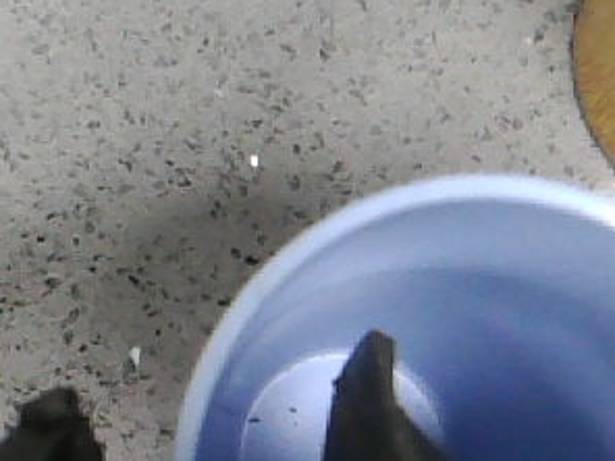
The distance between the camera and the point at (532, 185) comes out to 13 centimetres.
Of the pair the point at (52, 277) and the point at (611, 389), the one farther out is the point at (52, 277).
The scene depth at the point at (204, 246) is 23 centimetres.
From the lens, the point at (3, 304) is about 22 centimetres away.
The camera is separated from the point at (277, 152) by 23 centimetres.
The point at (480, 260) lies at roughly 15 centimetres from the camera.
